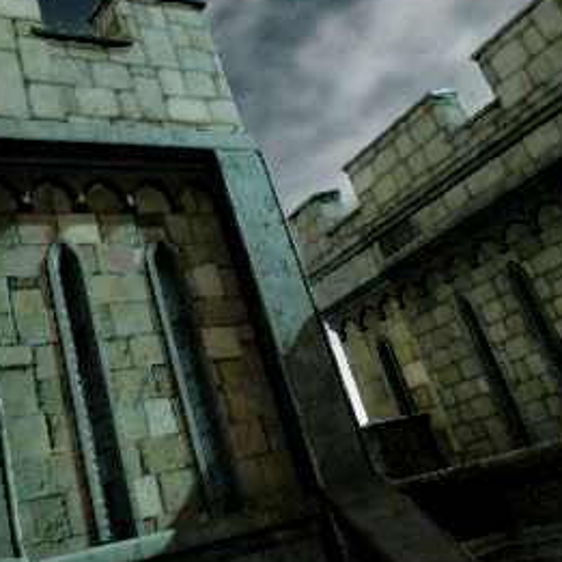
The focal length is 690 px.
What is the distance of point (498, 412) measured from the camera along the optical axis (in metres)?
11.0

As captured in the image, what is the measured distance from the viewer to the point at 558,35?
31.8 feet

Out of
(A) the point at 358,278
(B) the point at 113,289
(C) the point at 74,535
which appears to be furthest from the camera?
(A) the point at 358,278

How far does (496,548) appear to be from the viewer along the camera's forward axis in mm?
6875

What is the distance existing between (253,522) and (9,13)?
17.0ft

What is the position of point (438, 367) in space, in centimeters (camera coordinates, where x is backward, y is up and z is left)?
(-1181, -134, -236)

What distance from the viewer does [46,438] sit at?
506cm

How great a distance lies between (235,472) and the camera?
5830 mm

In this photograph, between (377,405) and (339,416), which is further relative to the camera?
(377,405)

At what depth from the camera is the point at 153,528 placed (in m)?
5.28

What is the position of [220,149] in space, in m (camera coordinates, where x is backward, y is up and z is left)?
(-7.07, 1.36, 0.66)

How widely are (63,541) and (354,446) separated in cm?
269

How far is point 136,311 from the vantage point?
236 inches

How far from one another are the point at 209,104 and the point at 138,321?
2.71 m

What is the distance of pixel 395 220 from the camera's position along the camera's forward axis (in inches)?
468

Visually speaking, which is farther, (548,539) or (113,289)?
(548,539)

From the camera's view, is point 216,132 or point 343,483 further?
point 216,132

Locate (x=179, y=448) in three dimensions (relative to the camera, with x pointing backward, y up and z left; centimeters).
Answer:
(-568, -137, 87)

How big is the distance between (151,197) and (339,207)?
294 inches

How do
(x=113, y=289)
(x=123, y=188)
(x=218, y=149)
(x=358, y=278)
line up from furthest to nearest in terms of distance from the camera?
1. (x=358, y=278)
2. (x=218, y=149)
3. (x=123, y=188)
4. (x=113, y=289)

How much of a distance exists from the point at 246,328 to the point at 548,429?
5678 mm

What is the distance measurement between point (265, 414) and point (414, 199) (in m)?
6.12

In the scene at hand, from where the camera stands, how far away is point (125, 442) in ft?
17.8
